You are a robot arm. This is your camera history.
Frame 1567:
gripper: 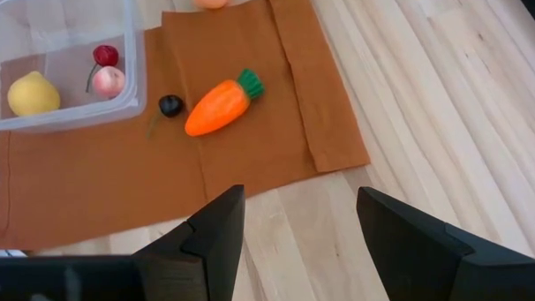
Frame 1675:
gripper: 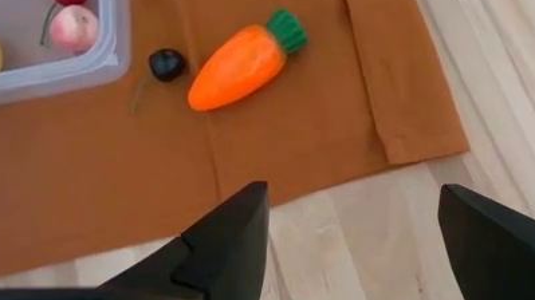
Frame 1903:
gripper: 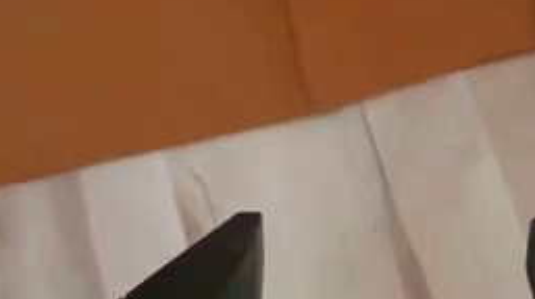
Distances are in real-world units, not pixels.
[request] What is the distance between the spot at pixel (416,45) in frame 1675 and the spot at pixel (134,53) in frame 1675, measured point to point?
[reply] That's roughly 21.1 centimetres.
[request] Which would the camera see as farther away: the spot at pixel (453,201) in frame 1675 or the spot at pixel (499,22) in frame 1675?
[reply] The spot at pixel (499,22) in frame 1675.
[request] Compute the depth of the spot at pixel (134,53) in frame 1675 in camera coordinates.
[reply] I'd estimate 33.9 centimetres.
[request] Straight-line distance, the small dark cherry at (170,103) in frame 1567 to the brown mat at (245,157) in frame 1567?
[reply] Around 9.7 centimetres.
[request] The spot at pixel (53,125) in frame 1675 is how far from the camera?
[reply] The depth is 33.8 centimetres.
